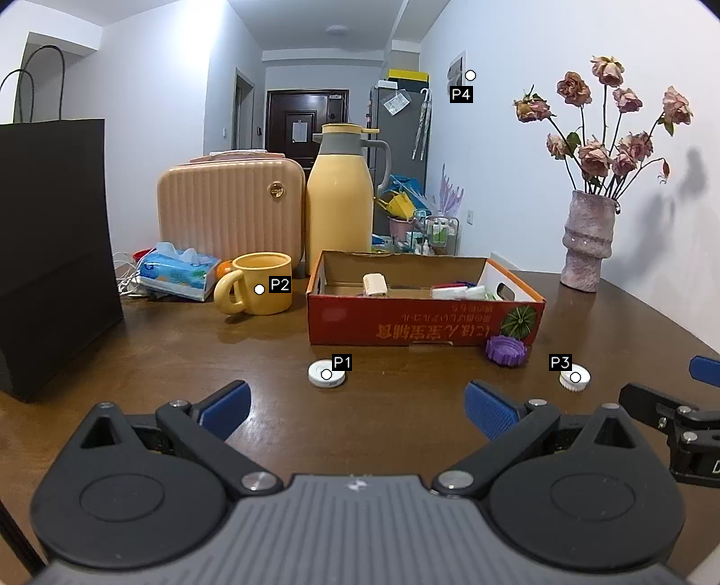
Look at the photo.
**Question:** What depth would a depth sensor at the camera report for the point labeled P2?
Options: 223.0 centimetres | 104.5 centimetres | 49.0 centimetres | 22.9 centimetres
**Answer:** 49.0 centimetres

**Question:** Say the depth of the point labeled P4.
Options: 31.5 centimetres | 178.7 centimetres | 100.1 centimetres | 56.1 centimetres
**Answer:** 178.7 centimetres

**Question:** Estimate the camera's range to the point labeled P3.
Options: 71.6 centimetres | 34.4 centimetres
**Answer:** 34.4 centimetres

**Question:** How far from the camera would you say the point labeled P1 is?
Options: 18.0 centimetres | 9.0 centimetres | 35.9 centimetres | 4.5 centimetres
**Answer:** 35.9 centimetres

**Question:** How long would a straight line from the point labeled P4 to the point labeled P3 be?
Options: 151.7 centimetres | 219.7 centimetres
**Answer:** 219.7 centimetres

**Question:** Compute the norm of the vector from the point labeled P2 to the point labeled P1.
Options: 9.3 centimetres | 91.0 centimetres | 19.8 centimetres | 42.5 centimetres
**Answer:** 19.8 centimetres

